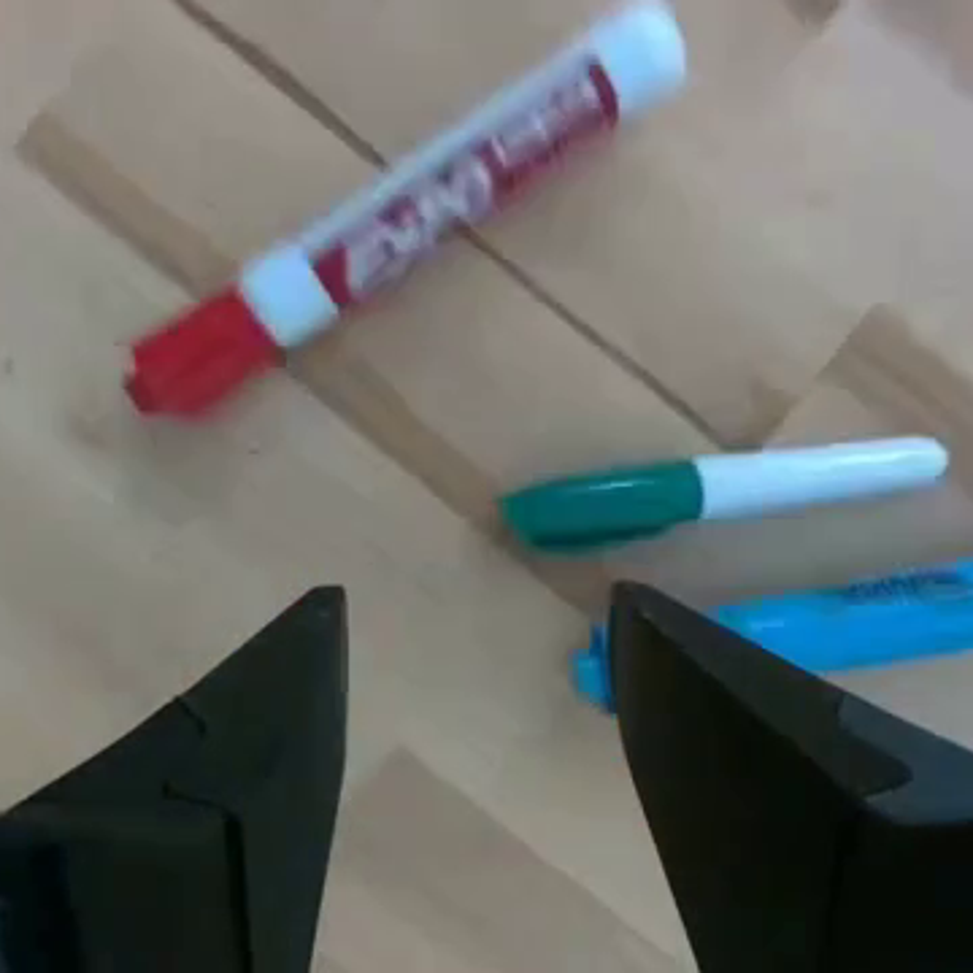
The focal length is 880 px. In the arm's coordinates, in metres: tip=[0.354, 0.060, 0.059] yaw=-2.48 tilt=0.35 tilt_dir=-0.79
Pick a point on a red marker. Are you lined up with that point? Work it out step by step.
Red marker: at (404, 201)
Going straight down, the gripper lands at: (481, 572)
Offset right in the image: about -0.015 m
Offset up in the image: about 0.071 m
Image right, in the arm's axes = (cos(yaw), sin(yaw)) = (cos(-2.48), sin(-2.48)) = (-0.789, -0.614)
Image up, in the arm's axes = (-sin(yaw), cos(yaw)) = (0.614, -0.789)
Move = offset right * image right + offset up * image up = -0.015 * (-0.789, -0.614) + 0.071 * (0.614, -0.789) = (0.055, -0.047) m
New position = tip + move = (0.354, 0.060) + (0.055, -0.047) = (0.409, 0.013) m
Length of the move = sqrt(0.055^2 + (-0.047)^2) = 0.072 m
Lined up (within 0.02 m)? 0.072 >= 0.02, so no
